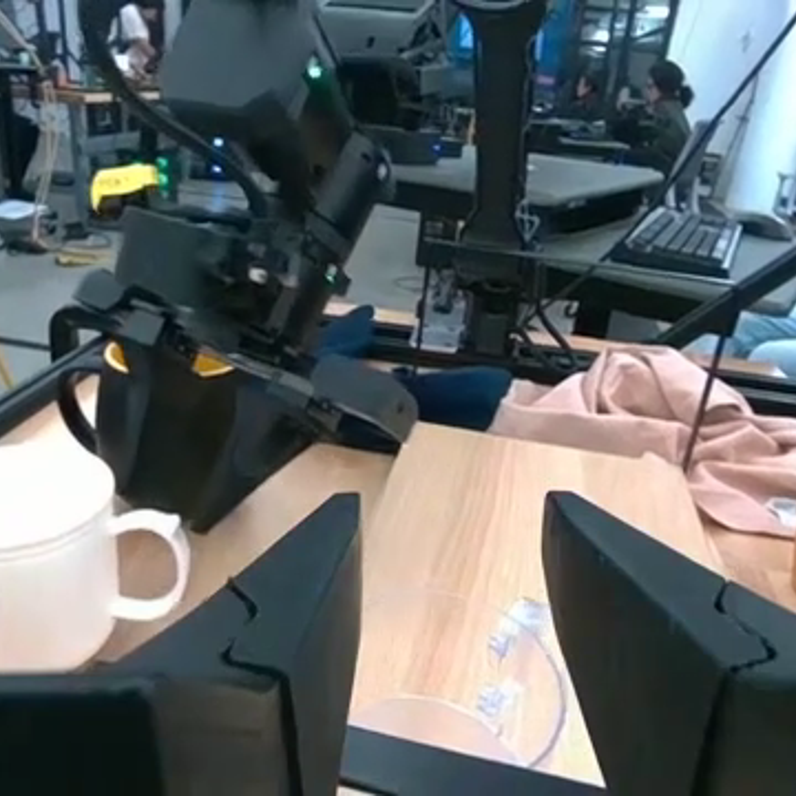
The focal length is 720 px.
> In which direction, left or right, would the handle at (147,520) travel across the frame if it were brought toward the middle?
Right
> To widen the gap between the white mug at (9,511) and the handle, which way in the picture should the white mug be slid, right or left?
Left
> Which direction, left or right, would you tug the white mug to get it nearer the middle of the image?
Right
